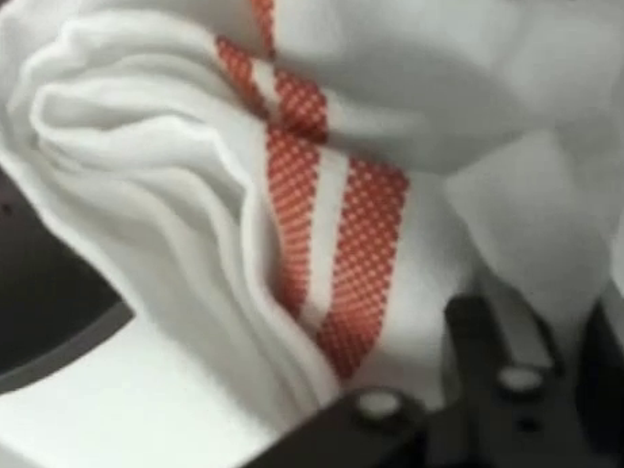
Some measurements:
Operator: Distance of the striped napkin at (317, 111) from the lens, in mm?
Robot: 159 mm.
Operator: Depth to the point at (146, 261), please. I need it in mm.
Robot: 165 mm.
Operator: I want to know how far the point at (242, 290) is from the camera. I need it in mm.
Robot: 162 mm.
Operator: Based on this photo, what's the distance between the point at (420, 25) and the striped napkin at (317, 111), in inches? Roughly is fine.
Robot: 1 in.
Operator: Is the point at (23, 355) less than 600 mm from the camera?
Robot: Yes.
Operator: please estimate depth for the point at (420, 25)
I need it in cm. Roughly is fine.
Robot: 16 cm.
